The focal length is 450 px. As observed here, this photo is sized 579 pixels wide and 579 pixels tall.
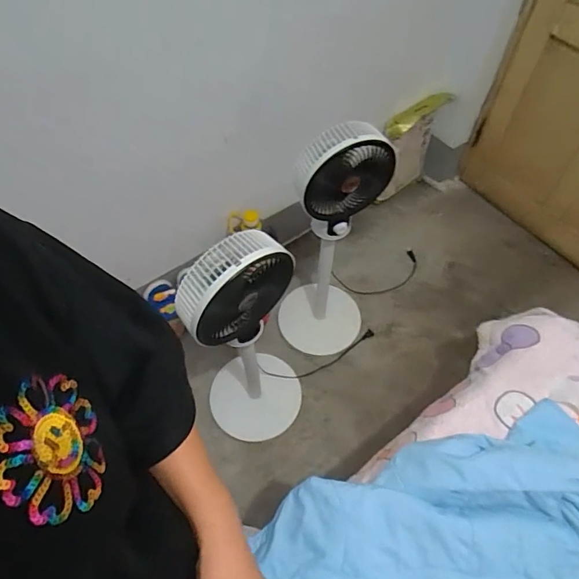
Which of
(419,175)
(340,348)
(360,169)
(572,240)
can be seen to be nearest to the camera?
(360,169)

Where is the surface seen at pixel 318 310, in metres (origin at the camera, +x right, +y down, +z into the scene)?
(0.107, 0.077, 1.660)

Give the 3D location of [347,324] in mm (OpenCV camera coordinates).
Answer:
(209, 126, 1644)

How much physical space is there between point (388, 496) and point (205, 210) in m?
1.11

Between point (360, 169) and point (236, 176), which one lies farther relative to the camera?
point (236, 176)

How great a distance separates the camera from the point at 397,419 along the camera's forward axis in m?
1.44

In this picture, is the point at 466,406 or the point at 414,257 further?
the point at 414,257

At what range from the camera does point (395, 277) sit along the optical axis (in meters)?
1.77

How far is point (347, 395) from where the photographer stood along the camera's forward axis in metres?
1.49

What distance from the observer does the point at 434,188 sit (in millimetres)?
2084

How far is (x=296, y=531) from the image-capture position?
31.10 inches

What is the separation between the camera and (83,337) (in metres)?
0.30

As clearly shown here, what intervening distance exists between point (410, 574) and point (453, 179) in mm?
1777

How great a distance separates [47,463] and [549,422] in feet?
2.96

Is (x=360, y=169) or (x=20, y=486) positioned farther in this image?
(x=360, y=169)

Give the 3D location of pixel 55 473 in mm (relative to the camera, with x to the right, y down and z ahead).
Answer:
(-133, 105, 258)

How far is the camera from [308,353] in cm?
156.9

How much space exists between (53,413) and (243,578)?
0.21 metres

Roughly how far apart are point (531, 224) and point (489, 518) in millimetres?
1544

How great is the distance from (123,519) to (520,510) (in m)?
0.71

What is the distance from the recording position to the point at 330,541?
0.76m

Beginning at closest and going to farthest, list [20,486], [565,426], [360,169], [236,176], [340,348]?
[20,486], [565,426], [360,169], [236,176], [340,348]

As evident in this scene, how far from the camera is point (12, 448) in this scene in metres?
0.24
